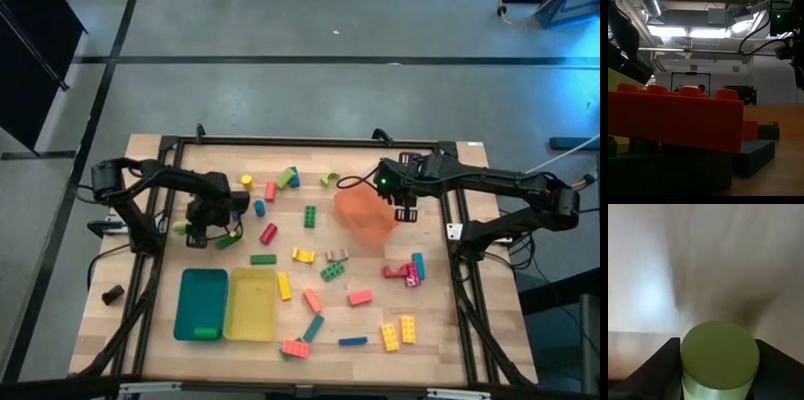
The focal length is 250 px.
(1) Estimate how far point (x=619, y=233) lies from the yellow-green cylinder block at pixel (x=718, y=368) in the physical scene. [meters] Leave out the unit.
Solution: 0.057
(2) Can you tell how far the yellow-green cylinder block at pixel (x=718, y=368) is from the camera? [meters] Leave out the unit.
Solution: 0.085
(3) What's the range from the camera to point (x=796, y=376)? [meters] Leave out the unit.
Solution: 0.072
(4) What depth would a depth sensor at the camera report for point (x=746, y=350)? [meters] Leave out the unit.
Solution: 0.089
